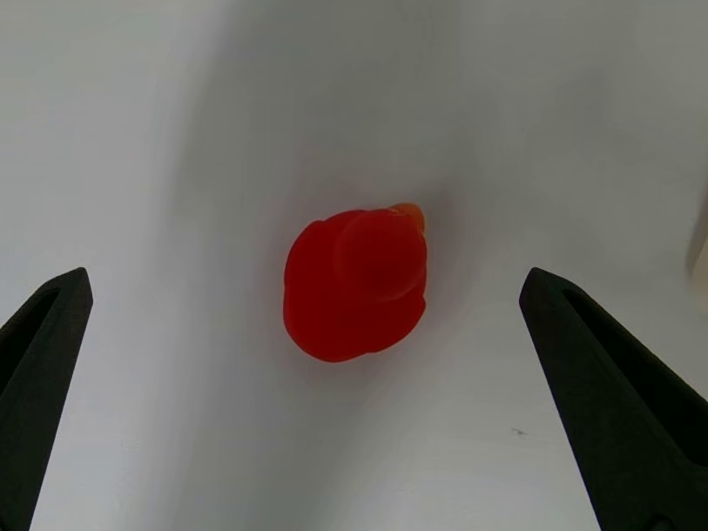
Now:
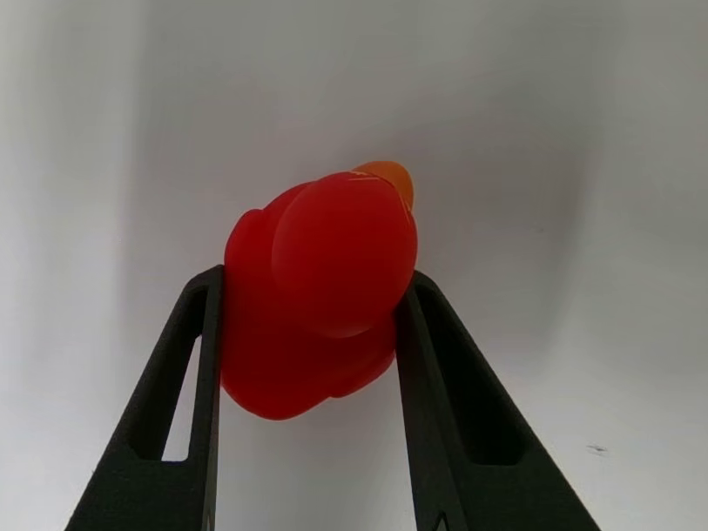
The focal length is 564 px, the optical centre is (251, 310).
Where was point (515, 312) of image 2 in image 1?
[456, 339]
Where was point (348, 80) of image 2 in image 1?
[361, 140]
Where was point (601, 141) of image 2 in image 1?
[541, 223]
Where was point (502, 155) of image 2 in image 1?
[466, 218]
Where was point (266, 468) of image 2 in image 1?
[240, 425]
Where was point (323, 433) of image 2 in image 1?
[291, 405]
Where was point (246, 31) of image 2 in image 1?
[291, 89]
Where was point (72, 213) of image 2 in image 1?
[129, 197]
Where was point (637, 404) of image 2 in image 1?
[537, 428]
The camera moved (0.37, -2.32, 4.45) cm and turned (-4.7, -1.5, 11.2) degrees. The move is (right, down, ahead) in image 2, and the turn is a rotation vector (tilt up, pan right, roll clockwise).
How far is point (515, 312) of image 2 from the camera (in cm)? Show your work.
In image 1: (456, 339)
Lens distortion: small
Without the rotation = (456, 339) rotated by (4.7, 1.5, -11.2) degrees = (470, 251)
Parallax in y = 251 - 312 = -61 px
Pixels from centre = 251 - 310 = -59 px
Depth = (focal length × move down - pixels from centre × move ahead) / parallax = (564 × (-2.32) - (-59) × 4.45) / (-61) = (-1308.48 - (-262.55)) / (-61) = -1045.93 / (-61) = 17.1 cm
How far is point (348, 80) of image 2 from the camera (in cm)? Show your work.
In image 1: (361, 140)
Lens distortion: small
Without the rotation = (361, 140) rotated by (4.7, 1.5, -11.2) degrees = (339, 67)
Parallax in y = 67 - 80 = -13 px
Pixels from centre = 67 - 310 = -243 px
Depth = (focal length × move down - pixels from centre × move ahead) / parallax = (564 × (-2.32) - (-243) × 4.45) / (-13) = (-1308.48 - (-1081.35)) / (-13) = -227.13 / (-13) = 17.5 cm
